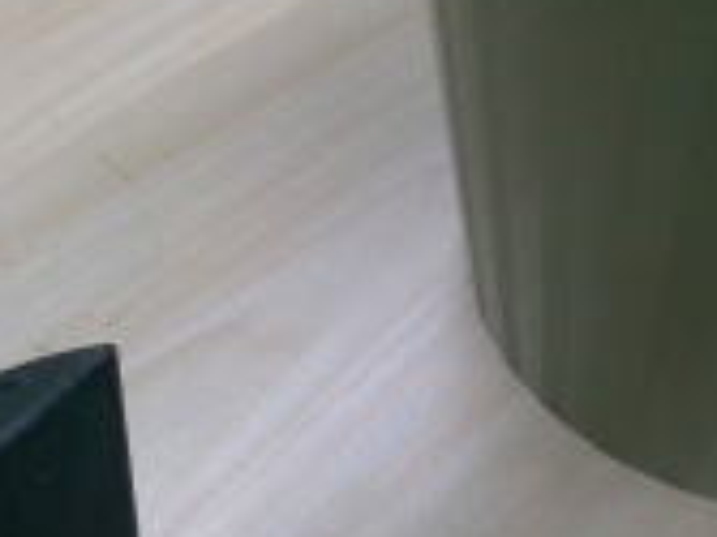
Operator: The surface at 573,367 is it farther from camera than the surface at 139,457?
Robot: no
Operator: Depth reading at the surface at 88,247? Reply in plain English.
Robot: Roughly 27.6 centimetres.
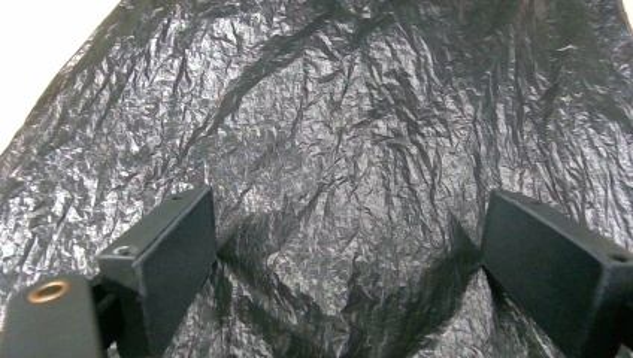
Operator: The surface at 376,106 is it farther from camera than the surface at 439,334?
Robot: yes
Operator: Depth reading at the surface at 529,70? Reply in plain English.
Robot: Roughly 13.9 centimetres.
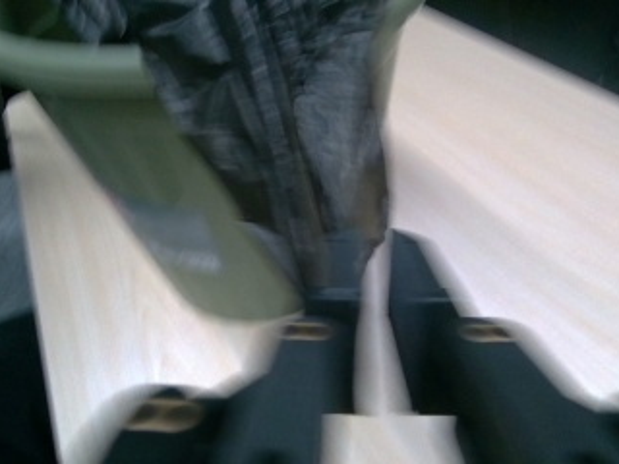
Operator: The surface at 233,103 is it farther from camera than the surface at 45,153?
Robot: no
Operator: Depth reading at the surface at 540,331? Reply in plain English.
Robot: Roughly 27.3 centimetres.
